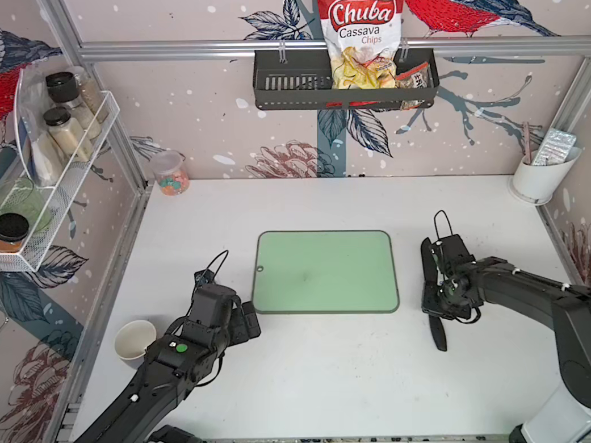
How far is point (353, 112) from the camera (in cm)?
112.9
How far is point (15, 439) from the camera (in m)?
0.771
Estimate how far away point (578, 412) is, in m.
0.524
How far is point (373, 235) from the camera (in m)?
1.081
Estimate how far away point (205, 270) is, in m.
0.767
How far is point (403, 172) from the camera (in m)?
1.257
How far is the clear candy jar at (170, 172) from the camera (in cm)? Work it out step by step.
Actual span: about 13.5 cm
Endpoints: (165, 148), (175, 195)
Span in the image = sqrt((175 - 165)^2 + (195 - 148)^2) = 48 px
Focal length: about 410 px
Distance from the camera = focal length * actual span / span in the image = 410 * 13.5 / 48 = 115.3 cm
